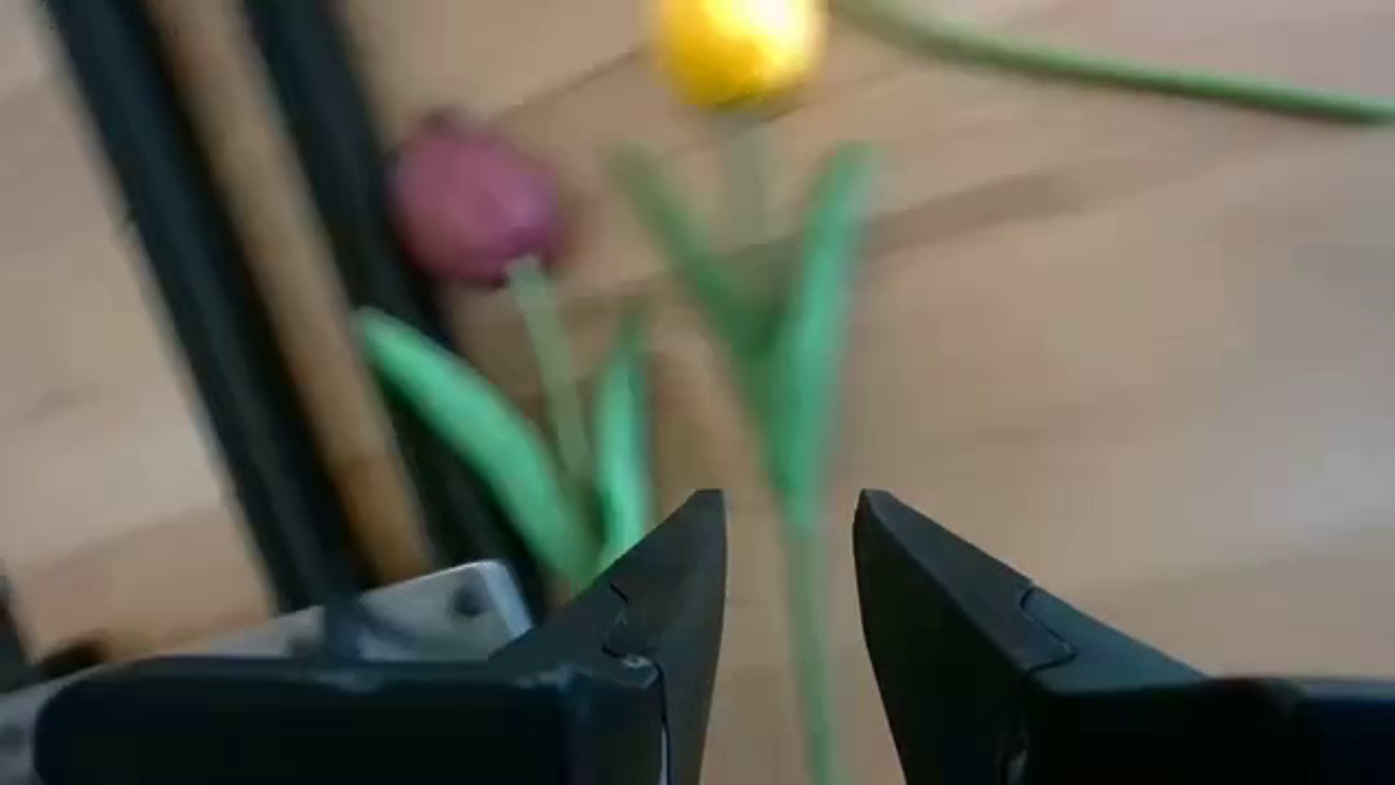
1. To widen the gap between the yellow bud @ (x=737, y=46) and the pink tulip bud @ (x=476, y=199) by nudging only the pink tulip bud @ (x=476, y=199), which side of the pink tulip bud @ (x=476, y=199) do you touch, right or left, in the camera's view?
Right.
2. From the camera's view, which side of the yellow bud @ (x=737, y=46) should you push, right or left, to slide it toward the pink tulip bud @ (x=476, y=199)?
Right.
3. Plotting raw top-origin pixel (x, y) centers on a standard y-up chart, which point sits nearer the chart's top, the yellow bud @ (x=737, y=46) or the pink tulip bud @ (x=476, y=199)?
The pink tulip bud.
